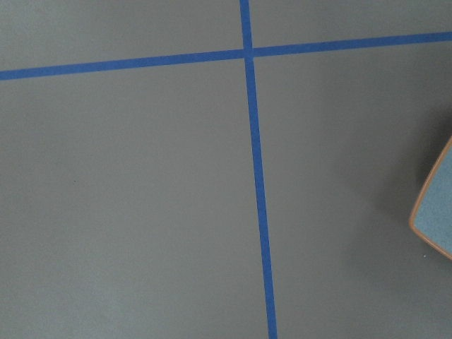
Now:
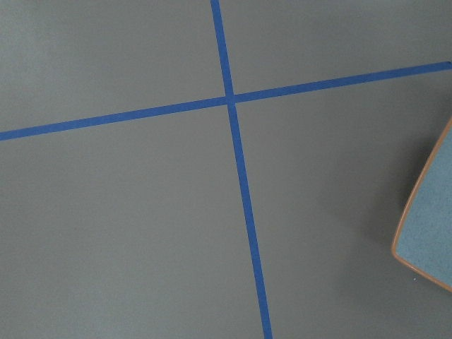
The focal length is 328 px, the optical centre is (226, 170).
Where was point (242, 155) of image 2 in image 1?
[257, 114]
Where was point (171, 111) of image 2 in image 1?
[183, 62]
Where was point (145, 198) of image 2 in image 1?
[150, 153]
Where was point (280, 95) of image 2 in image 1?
[301, 52]
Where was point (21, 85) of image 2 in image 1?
[21, 21]
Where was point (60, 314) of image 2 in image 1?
[55, 270]
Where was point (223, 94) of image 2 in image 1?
[241, 47]
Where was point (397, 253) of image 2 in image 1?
[415, 226]
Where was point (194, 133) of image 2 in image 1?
[207, 87]
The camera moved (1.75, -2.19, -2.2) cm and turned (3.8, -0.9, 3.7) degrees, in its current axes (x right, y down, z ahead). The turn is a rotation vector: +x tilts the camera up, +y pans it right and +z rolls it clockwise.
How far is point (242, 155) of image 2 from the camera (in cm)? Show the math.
In image 1: (257, 114)
Lens distortion: small
Without the rotation = (257, 114) rotated by (-3.8, 0.9, -3.7) degrees = (259, 134)
Parallax in y = 134 - 155 = -21 px
Pixels from centre = 134 - 170 = -36 px
Depth = (focal length × move down - pixels from centre × move ahead) / parallax = (328 × (-2.19) - (-36) × (-2.2)) / (-21) = (-718.32 - 79.2) / (-21) = -797.52 / (-21) = 38.0 cm
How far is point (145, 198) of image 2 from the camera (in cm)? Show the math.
In image 1: (150, 153)
Lens distortion: small
Without the rotation = (150, 153) rotated by (-3.8, 0.9, -3.7) degrees = (155, 180)
Parallax in y = 180 - 198 = -18 px
Pixels from centre = 180 - 170 = 10 px
Depth = (focal length × move down - pixels from centre × move ahead) / parallax = (328 × (-2.19) - 10 × (-2.2)) / (-18) = (-718.32 - (-22)) / (-18) = -696.32 / (-18) = 38.7 cm
